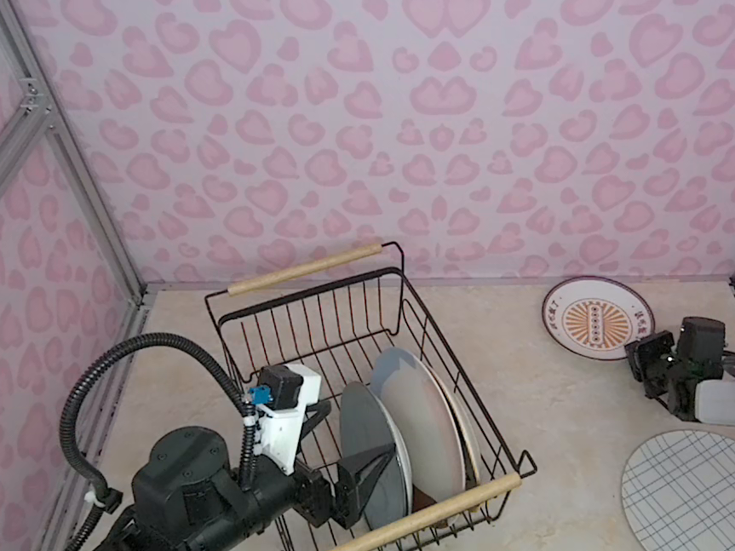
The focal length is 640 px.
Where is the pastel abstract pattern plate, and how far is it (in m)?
(438, 460), 0.841 m
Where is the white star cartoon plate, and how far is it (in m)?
(463, 433), 0.785 m
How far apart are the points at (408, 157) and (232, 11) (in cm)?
33.9
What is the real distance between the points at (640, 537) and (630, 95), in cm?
65.9
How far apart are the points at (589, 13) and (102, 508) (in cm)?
86.8
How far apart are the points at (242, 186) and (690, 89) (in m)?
0.74
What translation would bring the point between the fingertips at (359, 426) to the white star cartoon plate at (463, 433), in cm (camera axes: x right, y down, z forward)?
11.8, 2.8, 13.6
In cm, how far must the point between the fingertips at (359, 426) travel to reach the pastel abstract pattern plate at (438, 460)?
22.4
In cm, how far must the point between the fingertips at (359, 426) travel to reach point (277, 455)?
10.9
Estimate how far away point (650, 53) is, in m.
0.93
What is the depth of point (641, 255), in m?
1.23
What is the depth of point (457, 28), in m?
0.91
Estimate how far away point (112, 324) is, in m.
1.21
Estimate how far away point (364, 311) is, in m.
1.09
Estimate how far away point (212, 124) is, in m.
1.01
